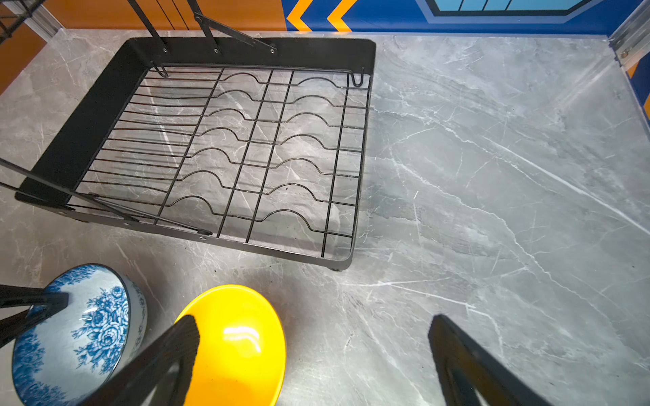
**Question:** Sliding the camera sideways to centre the blue-and-white floral bowl at (68, 354), which way should it move, right or left?
(A) right (B) left
**Answer:** B

**Question:** From the viewpoint of someone looking out from the camera, is the dish rack at (215, 97) on their right or left?
(A) left (B) right
**Answer:** A

**Question:** Suppose a toy car drives from the blue-and-white floral bowl at (68, 354) straight to the photo's left side. Does it have to cross the middle of the photo?
(A) yes (B) no
**Answer:** B

